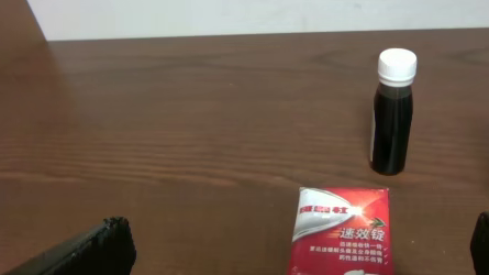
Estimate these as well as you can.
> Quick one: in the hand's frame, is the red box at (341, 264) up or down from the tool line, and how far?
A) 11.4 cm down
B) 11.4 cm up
A
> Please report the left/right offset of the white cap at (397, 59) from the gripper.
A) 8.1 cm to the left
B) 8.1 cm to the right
B
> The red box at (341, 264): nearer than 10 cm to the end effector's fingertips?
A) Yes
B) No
B
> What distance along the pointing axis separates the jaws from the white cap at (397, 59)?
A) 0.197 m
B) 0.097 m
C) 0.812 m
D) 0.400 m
A
